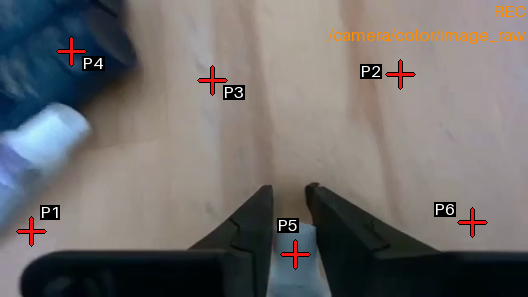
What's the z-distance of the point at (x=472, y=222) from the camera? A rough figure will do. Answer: 100 mm.
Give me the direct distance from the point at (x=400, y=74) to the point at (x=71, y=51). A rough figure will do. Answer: 134 mm.
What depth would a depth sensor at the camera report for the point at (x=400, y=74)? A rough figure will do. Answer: 110 mm.
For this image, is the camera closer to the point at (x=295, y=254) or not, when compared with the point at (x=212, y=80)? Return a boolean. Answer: True
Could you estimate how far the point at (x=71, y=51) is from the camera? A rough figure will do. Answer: 106 mm.
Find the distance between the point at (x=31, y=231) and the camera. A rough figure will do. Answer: 125 mm.
